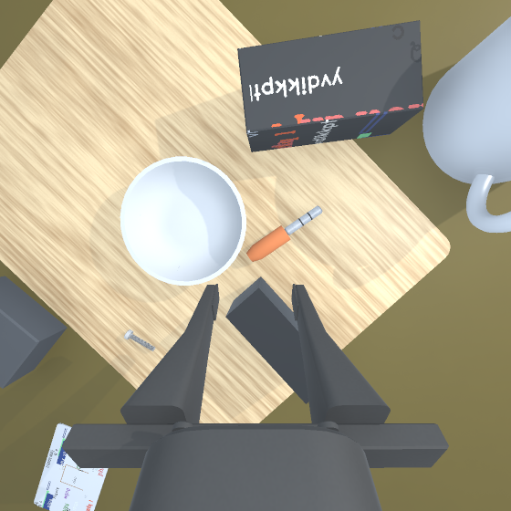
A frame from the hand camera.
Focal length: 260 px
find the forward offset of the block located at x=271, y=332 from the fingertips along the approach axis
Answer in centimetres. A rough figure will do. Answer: 2 centimetres
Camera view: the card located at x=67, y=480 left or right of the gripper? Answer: left
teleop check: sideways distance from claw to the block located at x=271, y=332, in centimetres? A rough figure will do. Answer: right by 1 centimetre
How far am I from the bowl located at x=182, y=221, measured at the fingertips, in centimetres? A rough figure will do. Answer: 10 centimetres
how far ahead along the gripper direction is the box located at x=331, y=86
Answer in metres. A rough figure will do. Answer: 0.08 metres
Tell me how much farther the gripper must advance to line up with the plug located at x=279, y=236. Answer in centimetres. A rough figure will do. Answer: 7 centimetres
